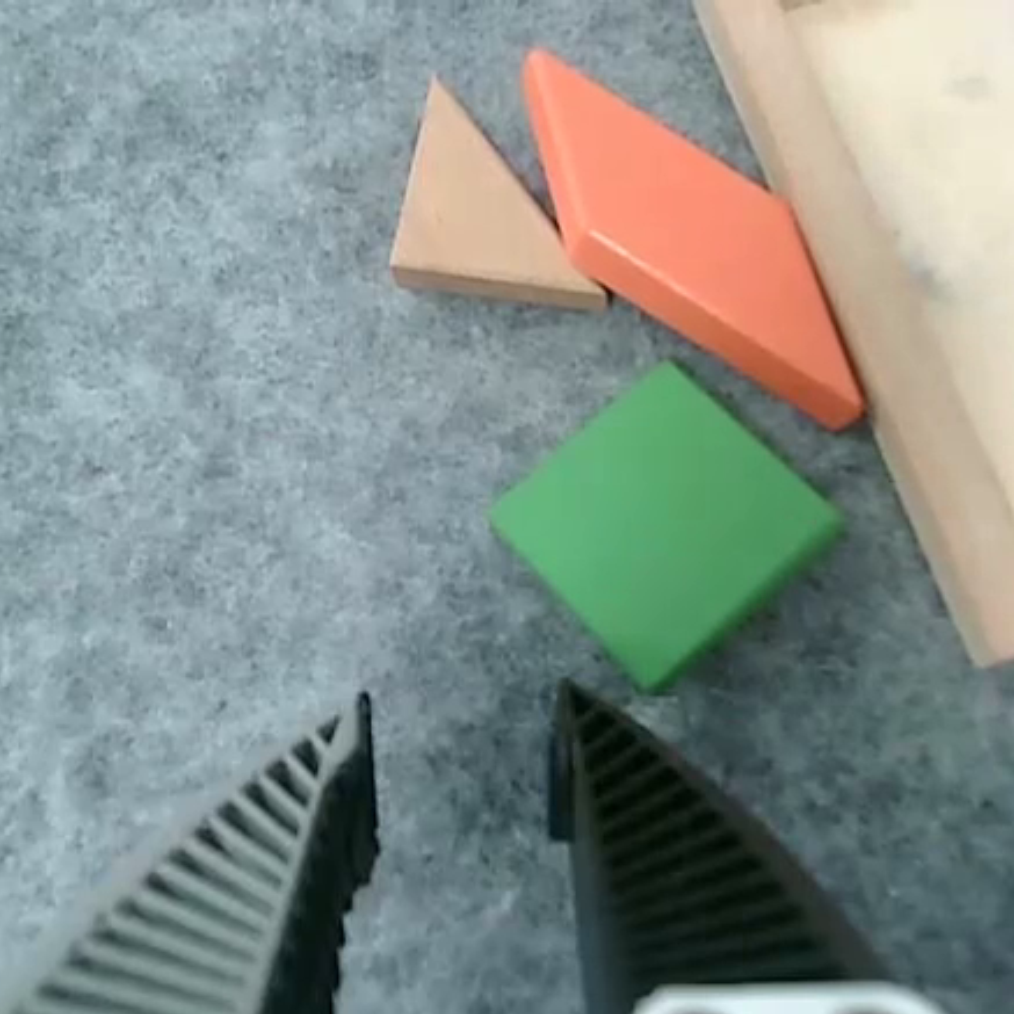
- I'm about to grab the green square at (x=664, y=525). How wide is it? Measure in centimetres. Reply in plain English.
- The breadth of the green square at (x=664, y=525) is about 3.3 centimeters.
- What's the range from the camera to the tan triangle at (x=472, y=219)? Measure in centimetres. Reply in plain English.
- The distance between the lens and the tan triangle at (x=472, y=219) is 15.5 centimeters.
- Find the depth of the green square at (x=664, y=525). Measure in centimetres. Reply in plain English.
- Measured from the camera, the green square at (x=664, y=525) is 13.6 centimeters away.
